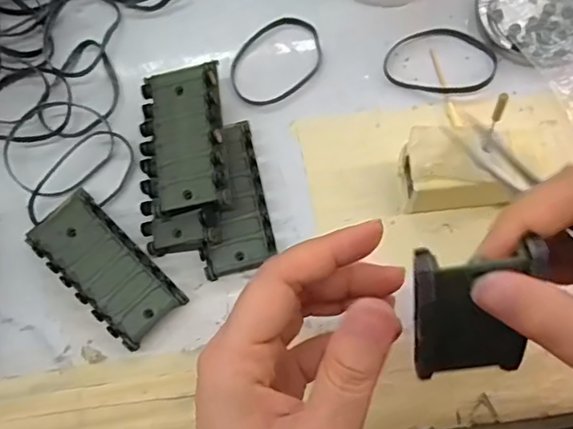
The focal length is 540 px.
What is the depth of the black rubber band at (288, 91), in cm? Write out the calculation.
Endpoints: (231, 62), (322, 62)
Actual span ≈ 5.8 cm
Span in pixels = 322 − 231 = 91 px
Distance from the camera = focal length × actual span / span in pixels = 540 × 5.8 / 91 = 34.4 cm
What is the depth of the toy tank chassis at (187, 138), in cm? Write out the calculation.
Endpoints: (179, 70), (186, 211)
Actual span ≈ 8.1 cm
Span in pixels = √((186 − 179)² + (211 − 70)²) = 141 px
Distance from the camera = focal length × actual span / span in pixels = 540 × 8.1 / 141 = 31.0 cm
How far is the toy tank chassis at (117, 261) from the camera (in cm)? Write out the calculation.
Endpoints: (51, 212), (157, 324)
Actual span ≈ 8.8 cm
Span in pixels = √((157 − 51)² + (324 − 212)²) = 154 px
Distance from the camera = focal length × actual span / span in pixels = 540 × 8.8 / 154 = 30.9 cm
